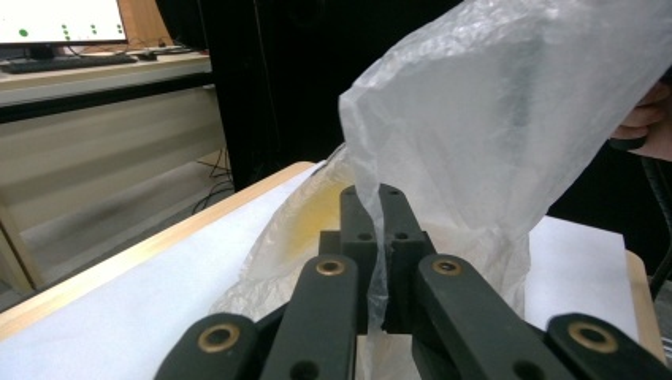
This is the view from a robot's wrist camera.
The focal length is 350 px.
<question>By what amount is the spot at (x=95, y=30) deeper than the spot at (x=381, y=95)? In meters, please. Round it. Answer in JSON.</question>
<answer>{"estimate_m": 1.4}</answer>
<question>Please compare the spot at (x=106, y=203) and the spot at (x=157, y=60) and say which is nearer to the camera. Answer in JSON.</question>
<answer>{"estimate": "spot at (x=157, y=60)"}</answer>
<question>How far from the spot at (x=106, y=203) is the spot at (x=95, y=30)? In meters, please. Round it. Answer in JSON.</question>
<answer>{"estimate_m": 0.9}</answer>
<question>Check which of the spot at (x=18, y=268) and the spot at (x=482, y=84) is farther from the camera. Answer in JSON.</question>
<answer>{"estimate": "spot at (x=18, y=268)"}</answer>
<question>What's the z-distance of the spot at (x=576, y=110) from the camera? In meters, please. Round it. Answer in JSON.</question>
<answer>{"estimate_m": 0.1}</answer>
